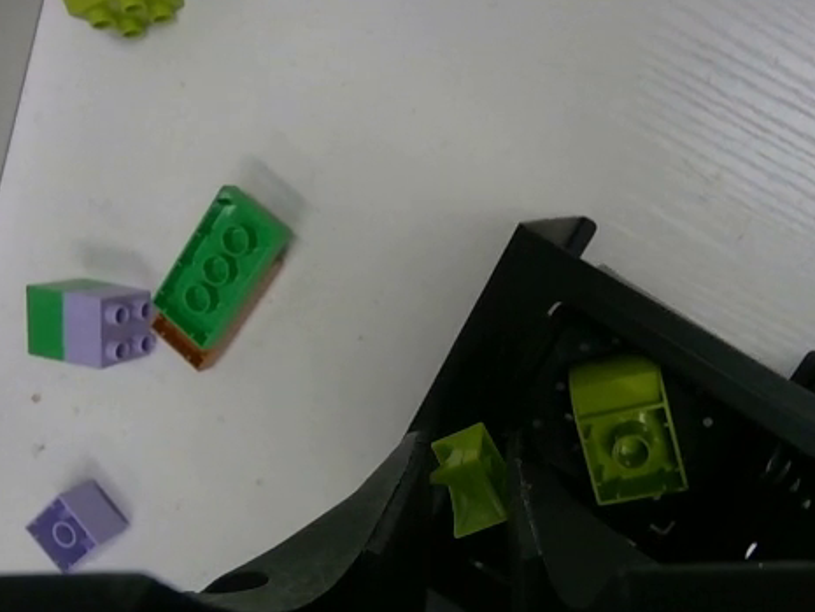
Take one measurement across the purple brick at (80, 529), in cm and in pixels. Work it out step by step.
Real size ≈ 3.0 cm
Opposite edges: (56, 499), (95, 548)
Apparent size = sqrt((95 - 56)^2 + (548 - 499)^2) = 63 px
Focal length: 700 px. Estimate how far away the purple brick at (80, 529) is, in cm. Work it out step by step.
Depth = focal length * real size / apparent size = 700 * 3.0 / 63 = 33.3 cm
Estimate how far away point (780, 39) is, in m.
0.240
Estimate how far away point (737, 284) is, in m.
0.260
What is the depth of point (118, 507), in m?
0.351
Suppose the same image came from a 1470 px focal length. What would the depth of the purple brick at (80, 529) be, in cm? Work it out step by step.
Depth = focal length * real size / apparent size = 1470 * 3.0 / 63 = 70.0 cm
